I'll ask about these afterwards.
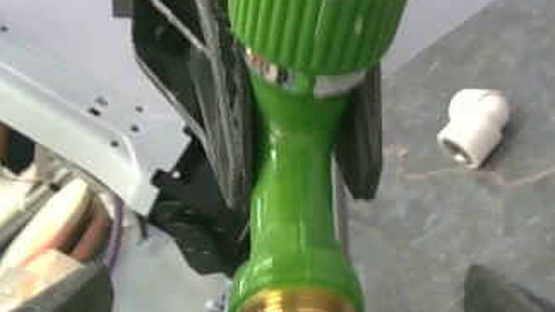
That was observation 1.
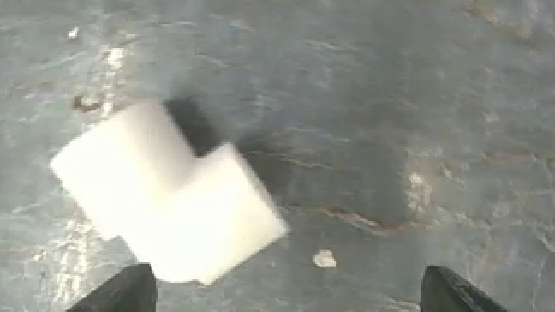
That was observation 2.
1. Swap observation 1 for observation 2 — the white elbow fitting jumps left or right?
Left
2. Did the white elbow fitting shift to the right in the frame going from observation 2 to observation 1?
Yes
